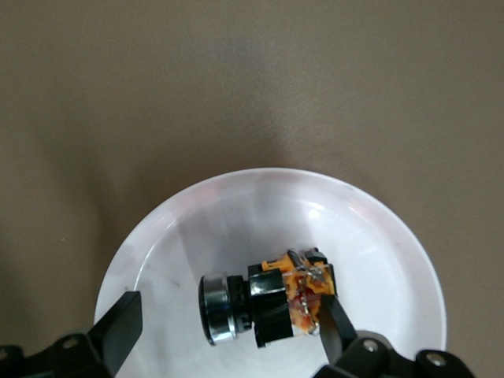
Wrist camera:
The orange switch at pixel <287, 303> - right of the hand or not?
Yes.
